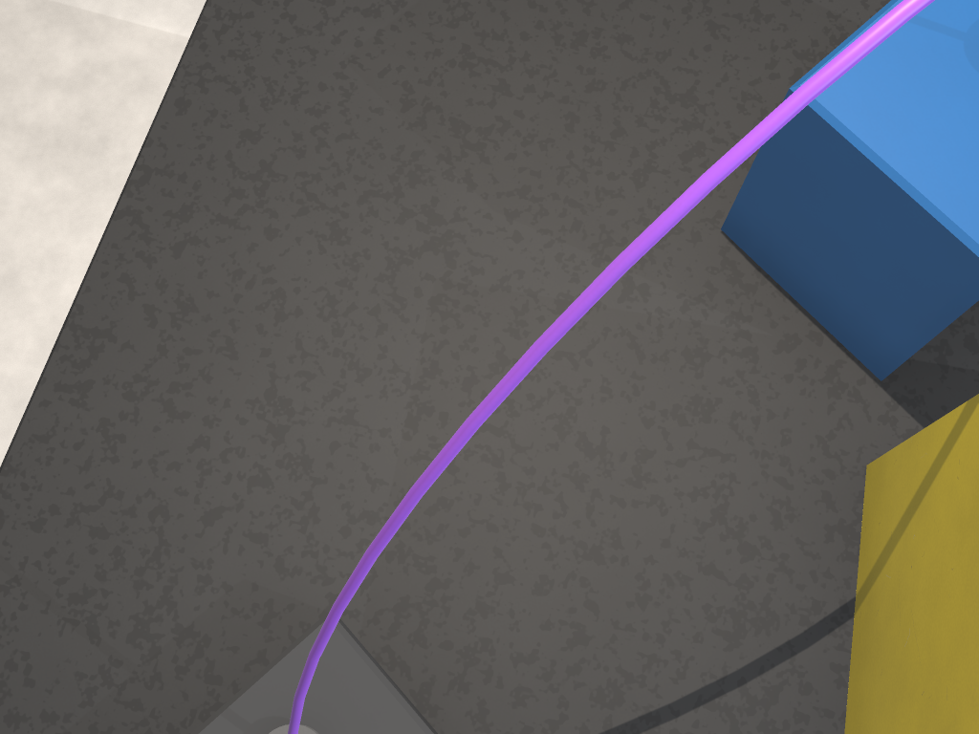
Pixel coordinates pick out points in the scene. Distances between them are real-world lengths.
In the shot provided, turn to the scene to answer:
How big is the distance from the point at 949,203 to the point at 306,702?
26.6cm

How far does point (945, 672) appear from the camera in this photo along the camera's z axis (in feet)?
1.050

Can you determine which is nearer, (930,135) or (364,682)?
(930,135)

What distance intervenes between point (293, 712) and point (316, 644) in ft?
0.155

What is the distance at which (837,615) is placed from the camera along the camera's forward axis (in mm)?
412

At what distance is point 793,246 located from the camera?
1.375 ft

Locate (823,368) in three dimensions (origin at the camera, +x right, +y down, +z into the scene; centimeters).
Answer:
(13.4, 0.1, 44.1)

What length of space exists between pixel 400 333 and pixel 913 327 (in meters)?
0.194

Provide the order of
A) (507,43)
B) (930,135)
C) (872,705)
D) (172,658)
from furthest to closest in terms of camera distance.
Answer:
1. (507,43)
2. (172,658)
3. (872,705)
4. (930,135)

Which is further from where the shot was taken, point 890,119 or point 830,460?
point 830,460

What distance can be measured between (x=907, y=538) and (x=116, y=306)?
12.35 inches

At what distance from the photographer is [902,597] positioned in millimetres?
365

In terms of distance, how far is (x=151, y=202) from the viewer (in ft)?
1.517

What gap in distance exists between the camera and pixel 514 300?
17.69 inches

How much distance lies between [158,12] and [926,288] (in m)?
1.042

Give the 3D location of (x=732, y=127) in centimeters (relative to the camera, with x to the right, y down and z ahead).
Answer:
(10.4, -10.3, 47.3)

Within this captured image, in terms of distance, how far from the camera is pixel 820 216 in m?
0.390

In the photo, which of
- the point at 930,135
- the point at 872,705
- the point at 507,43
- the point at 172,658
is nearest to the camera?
the point at 930,135

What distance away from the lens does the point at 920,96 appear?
0.349 m

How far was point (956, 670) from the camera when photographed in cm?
31.2

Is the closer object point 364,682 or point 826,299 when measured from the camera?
point 364,682

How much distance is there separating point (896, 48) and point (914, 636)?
18.8 cm

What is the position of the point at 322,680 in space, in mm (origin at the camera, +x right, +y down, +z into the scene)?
(-58, 108, 380)
